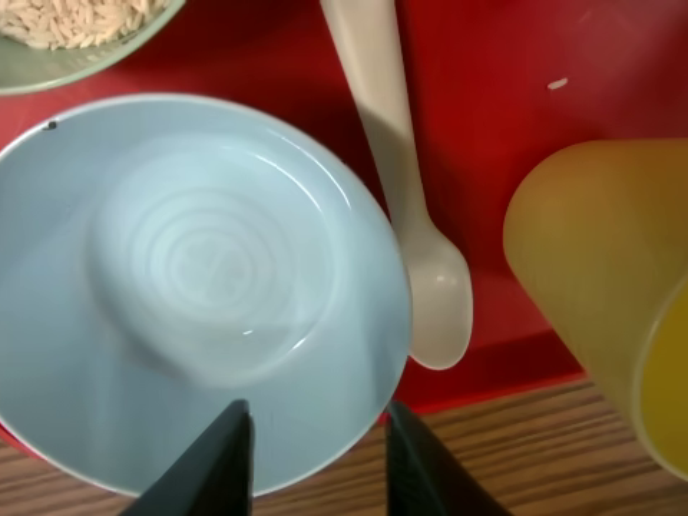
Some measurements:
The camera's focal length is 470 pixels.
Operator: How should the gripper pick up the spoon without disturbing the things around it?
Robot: Grasp it by the middle of its handle and lift it straight up, clear of the bowl beside it.
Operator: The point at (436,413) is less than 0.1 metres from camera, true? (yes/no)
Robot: no
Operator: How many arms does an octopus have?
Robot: An octopus has eight arms.
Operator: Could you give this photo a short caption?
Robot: Bowls, spoon and cup on red tray
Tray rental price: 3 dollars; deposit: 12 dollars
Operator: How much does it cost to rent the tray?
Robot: Renting the tray costs 3 dollars.
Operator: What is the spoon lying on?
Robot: The spoon is lying on a red tray.
